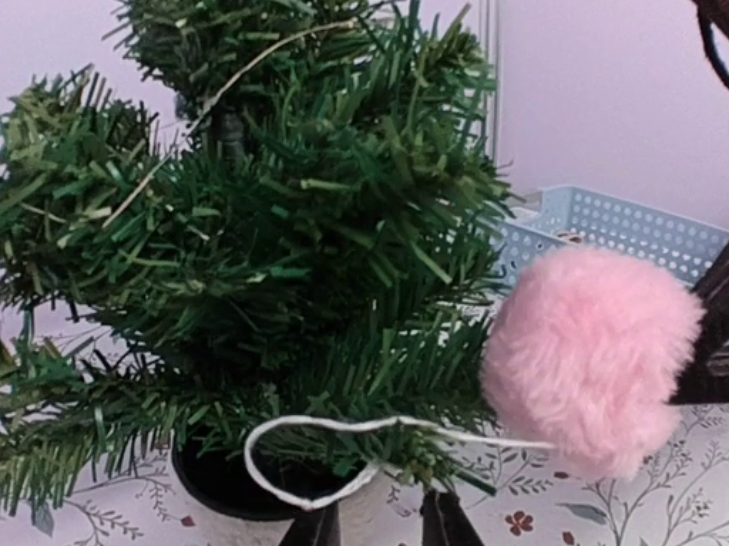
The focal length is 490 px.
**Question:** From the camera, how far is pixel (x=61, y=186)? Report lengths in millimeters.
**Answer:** 97 millimeters.

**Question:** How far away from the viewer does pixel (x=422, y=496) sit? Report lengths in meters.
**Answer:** That's 0.260 meters.

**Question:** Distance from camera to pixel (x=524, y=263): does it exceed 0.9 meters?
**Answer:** No.

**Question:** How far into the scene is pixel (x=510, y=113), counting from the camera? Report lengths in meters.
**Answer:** Its depth is about 0.818 meters.

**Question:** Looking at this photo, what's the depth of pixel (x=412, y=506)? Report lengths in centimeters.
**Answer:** It's roughly 25.4 centimeters from the lens.

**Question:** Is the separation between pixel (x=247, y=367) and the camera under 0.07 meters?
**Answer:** No.

